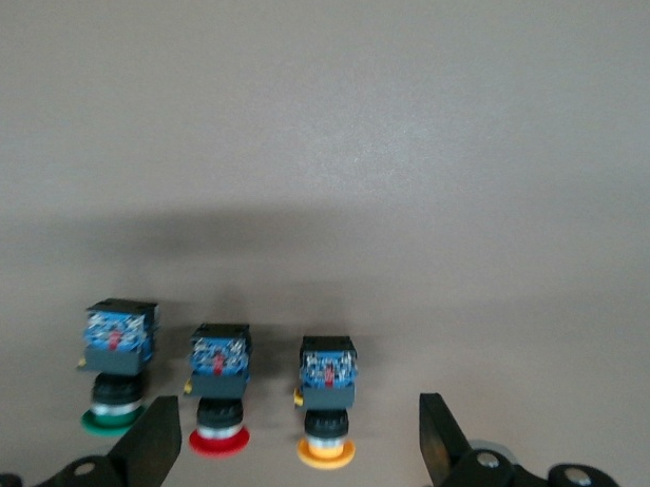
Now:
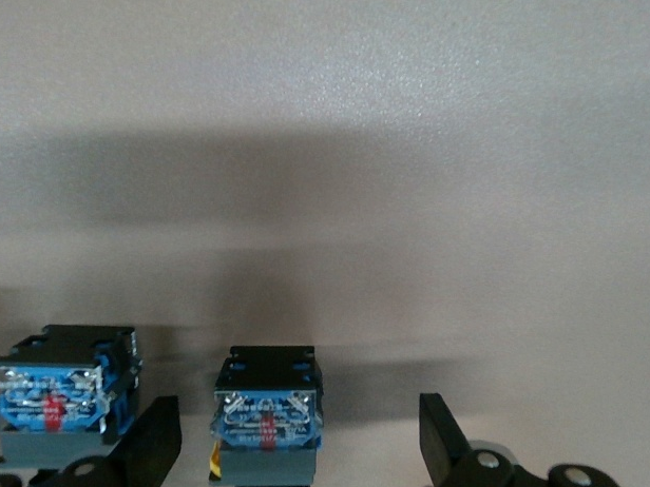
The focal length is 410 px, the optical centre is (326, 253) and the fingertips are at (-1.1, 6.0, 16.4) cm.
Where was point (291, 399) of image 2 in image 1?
[342, 357]
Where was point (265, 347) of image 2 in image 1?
[322, 335]
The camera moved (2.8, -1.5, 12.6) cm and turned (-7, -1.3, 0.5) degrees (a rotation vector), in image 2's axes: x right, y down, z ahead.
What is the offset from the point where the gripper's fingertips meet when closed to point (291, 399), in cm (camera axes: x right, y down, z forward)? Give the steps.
Same point in image 1: (342, 357)
Lens distortion: small
Without the rotation = (342, 357) rotated by (7, 1.3, -0.5) degrees = (352, 305)
Disparity in y = 305 - 399 = -94 px
Pixels from centre = 305 - 253 = 52 px
Depth = (focal length * move down - pixels from centre * move ahead) / disparity = (410 * (-1.5) - 52 * 12.6) / (-94) = (-615 - 655.2) / (-94) = -1270.2 / (-94) = 13.5 cm
Right of the camera = (x - centre x) * depth / focal length = (291 - 326) * 13.5 / 410 = -1.2 cm
Down from the camera = (y - centre y) * depth / focal length = (399 - 253) * 13.5 / 410 = 4.8 cm
From the fingertips = (right, down, depth) - fingertips = (-1.2, 4.8, 13.5) - (-1.1, 6.0, 16.4) = (-0.1, -1.2, -2.9) cm
Between the fingers? maybe
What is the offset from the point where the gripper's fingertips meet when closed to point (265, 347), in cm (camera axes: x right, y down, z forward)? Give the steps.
Same point in image 1: (322, 335)
Lens distortion: small
Without the rotation = (322, 335) rotated by (7, 1.3, -0.5) degrees = (332, 284)
Disparity in x = 332 - 265 = 67 px
Pixels from centre = 332 - 326 = 6 px
Depth = (focal length * move right - pixels from centre * move ahead) / disparity = (410 * 2.8 - 6 * 12.6) / 67 = (1148 - 75.6) / 67 = 1072.4 / 67 = 16.0 cm
Right of the camera = (x - centre x) * depth / focal length = (265 - 326) * 16.0 / 410 = -2.4 cm
Down from the camera = (y - centre y) * depth / focal length = (347 - 253) * 16.0 / 410 = 3.7 cm
From the fingertips = (right, down, depth) - fingertips = (-2.4, 3.7, 16.0) - (-1.1, 6.0, 16.4) = (-1.3, -2.3, -0.4) cm
Between the fingers? no
